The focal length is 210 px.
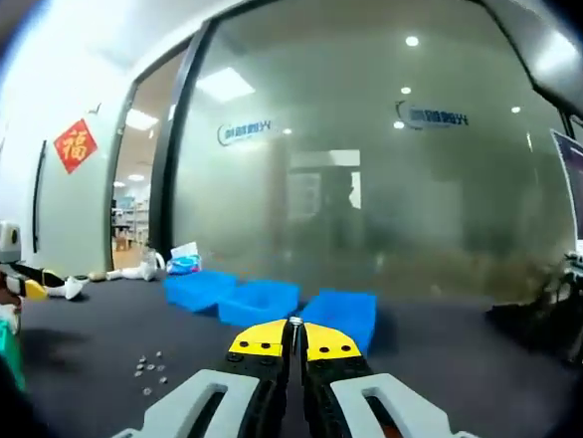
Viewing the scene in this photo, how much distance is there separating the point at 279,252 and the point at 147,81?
6.286ft

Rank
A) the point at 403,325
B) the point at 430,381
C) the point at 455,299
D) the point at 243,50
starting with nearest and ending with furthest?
the point at 430,381 < the point at 403,325 < the point at 455,299 < the point at 243,50

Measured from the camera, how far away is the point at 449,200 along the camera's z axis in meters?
0.452

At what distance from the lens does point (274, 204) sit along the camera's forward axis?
0.656 meters

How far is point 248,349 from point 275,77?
0.844m

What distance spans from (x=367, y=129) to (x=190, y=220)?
2.434 feet

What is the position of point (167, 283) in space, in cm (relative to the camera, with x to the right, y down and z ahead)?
(-29.3, 14.9, 41.9)

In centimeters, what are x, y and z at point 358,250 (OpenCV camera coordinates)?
(18.4, 8.6, 55.4)

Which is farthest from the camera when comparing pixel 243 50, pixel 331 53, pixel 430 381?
pixel 243 50

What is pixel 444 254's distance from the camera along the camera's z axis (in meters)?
0.455

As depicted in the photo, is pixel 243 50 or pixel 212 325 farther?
pixel 243 50

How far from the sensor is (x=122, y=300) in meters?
0.365

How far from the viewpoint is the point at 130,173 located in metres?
1.228

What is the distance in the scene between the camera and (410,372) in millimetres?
192

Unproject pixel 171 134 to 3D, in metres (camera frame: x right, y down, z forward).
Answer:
(-0.575, -0.404, 0.834)

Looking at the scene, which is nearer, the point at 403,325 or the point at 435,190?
the point at 403,325

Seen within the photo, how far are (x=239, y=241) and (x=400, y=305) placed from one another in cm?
53.8

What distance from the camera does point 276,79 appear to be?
670 mm

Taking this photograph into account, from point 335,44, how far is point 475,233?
0.792 m

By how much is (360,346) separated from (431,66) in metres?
0.813

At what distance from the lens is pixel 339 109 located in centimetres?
57.9

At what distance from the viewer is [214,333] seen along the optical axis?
31.2 cm

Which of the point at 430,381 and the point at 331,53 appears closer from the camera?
the point at 430,381
